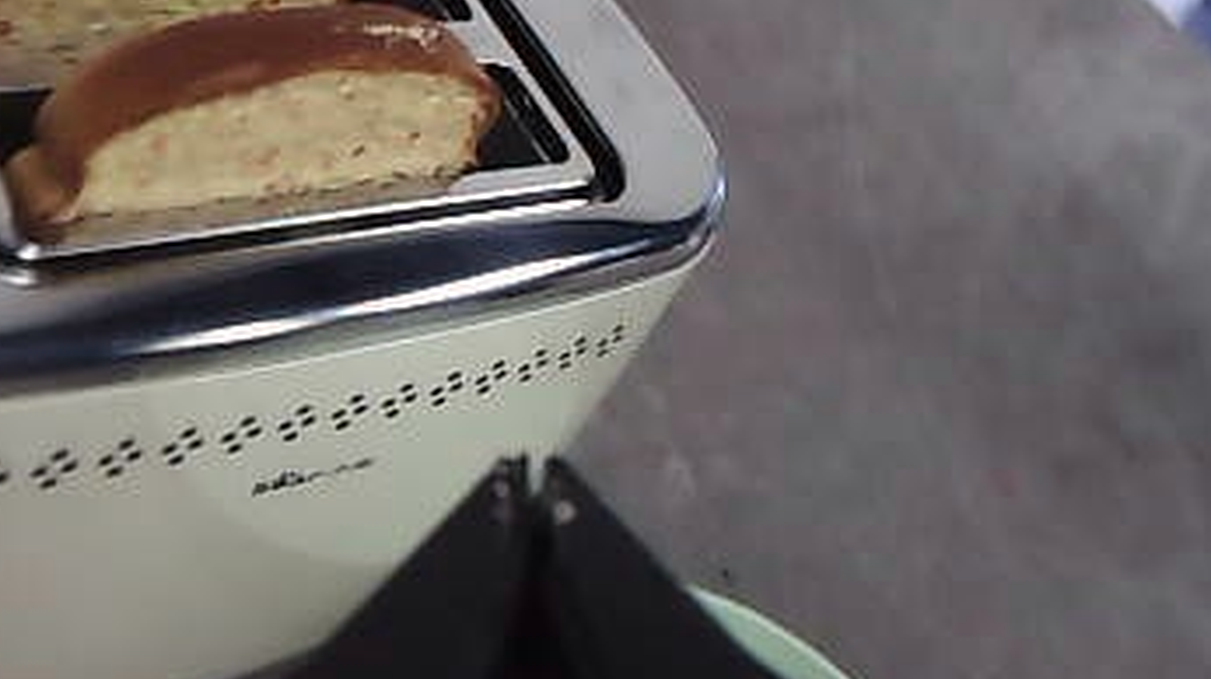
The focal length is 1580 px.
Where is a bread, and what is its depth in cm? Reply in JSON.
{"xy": [264, 117], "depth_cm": 32.2}
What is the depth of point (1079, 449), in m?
0.71
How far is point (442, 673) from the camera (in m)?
0.09
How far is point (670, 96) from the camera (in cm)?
44.1
